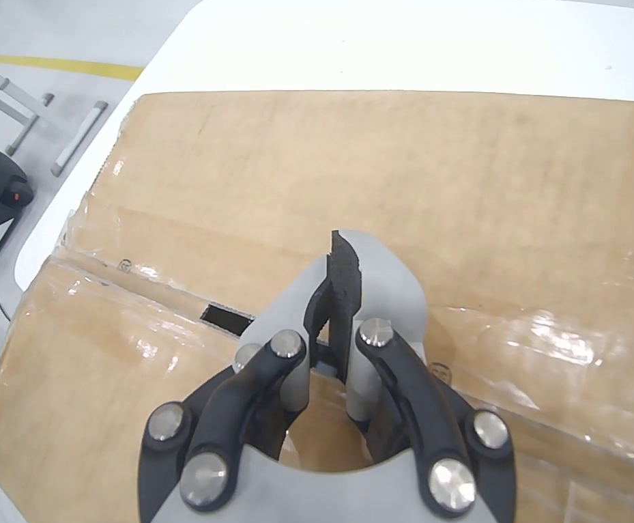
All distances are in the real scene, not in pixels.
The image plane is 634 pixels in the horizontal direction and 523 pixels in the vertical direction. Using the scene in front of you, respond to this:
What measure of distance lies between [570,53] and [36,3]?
14.817 ft

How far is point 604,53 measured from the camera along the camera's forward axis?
0.890ft

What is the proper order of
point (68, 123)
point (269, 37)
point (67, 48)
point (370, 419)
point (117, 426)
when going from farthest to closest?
point (67, 48) → point (68, 123) → point (269, 37) → point (117, 426) → point (370, 419)

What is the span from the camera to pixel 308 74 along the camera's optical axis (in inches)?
16.19

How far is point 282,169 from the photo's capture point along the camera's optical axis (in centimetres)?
15.8

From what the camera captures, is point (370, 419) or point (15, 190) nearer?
point (370, 419)

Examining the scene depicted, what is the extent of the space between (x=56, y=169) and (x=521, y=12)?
2.087 meters

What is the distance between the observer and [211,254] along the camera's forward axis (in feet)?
0.518

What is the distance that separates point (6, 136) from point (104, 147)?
219.3cm

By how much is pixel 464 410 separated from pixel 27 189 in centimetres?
222.3

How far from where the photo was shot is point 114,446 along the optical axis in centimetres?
14.2

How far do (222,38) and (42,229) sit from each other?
1.362ft

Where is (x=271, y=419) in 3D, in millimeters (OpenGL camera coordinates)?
(-11, -39, -80)

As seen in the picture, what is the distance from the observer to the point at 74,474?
0.145 metres

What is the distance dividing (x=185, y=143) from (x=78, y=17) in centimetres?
333.3

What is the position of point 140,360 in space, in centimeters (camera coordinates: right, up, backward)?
(-8.1, -4.5, -15.1)

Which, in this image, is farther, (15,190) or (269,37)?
(15,190)

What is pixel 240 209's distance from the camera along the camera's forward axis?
0.161 meters

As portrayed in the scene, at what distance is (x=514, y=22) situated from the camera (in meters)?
0.320

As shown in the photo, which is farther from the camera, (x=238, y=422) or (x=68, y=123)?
(x=68, y=123)

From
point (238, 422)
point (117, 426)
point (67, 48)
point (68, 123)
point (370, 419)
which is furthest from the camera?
point (67, 48)

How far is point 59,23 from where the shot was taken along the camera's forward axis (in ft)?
8.262

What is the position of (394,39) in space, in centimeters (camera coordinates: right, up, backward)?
(9.0, 26.3, -37.6)
